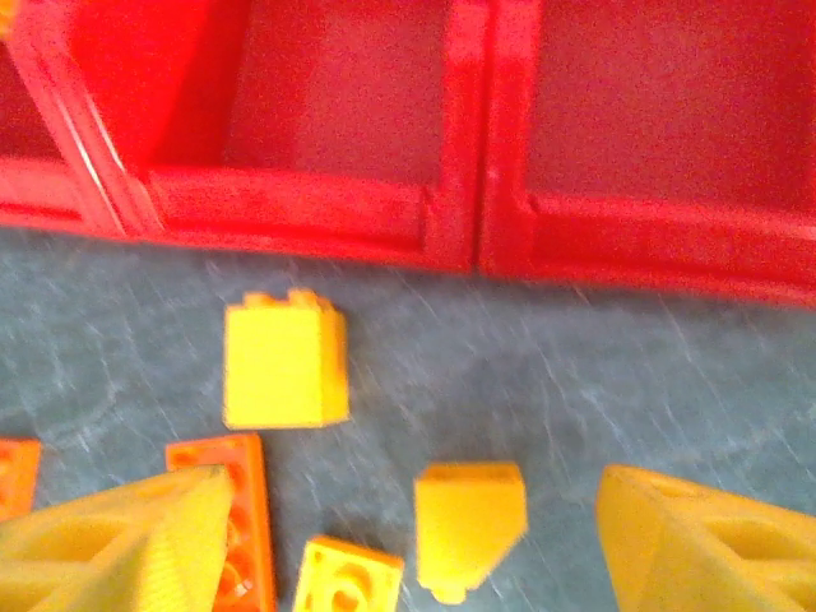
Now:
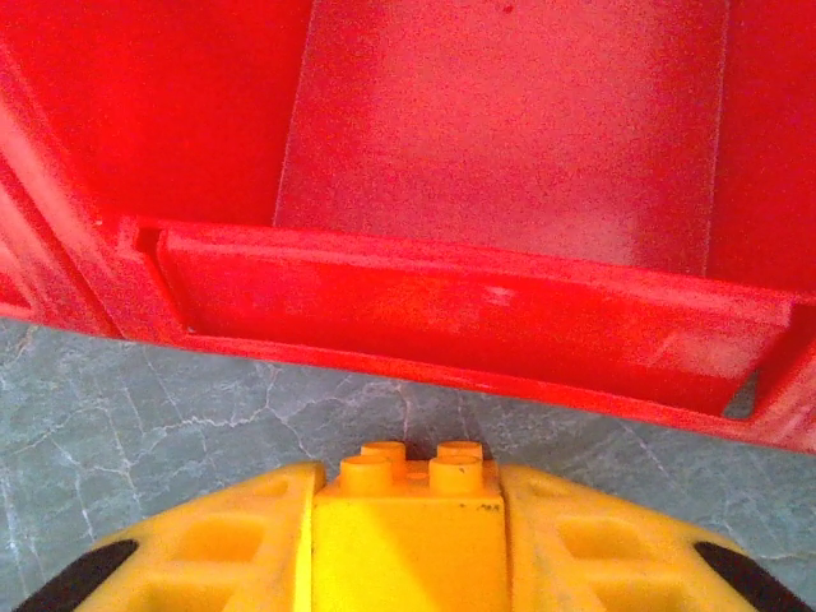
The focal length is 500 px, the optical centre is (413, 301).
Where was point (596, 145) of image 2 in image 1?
[396, 136]
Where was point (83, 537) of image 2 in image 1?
[102, 376]
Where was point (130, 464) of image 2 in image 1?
[132, 332]
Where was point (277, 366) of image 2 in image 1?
[219, 268]
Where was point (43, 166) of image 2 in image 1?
[99, 140]
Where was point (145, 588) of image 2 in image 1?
on the gripper
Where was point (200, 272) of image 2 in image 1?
[169, 193]
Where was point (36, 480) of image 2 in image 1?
[74, 344]
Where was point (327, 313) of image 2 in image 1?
[230, 212]
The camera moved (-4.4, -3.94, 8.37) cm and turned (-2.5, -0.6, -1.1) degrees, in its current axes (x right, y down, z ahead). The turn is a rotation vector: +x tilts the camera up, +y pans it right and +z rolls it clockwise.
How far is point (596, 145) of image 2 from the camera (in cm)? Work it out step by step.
In image 1: (396, 136)
Lens distortion: small
With the camera's turn undone = (396, 136) rotated by (2.5, 0.6, 1.1) degrees = (404, 111)
Parallax in x = 404 − 596 = -192 px
Pixels from centre = 404 − 413 = -9 px
Depth = (focal length × move right − pixels from centre × move ahead) ÷ parallax = (500 × (-4.4) − (-9) × 8.37) ÷ (-192) = (-2200 − (-75.33)) ÷ (-192) = -2124.67 ÷ (-192) = 11.1 cm
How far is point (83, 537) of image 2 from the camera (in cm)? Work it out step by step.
In image 1: (102, 376)
Lens distortion: small
With the camera's turn undone = (102, 376) rotated by (2.5, 0.6, 1.1) degrees = (110, 348)
Parallax in y = 348 − 537 = -189 px
Pixels from centre = 348 − 301 = 47 px
Depth = (focal length × move down − pixels from centre × move ahead) ÷ parallax = (500 × (-3.94) − 47 × 8.37) ÷ (-189) = (-1970 − 393.39) ÷ (-189) = -2363.39 ÷ (-189) = 12.5 cm
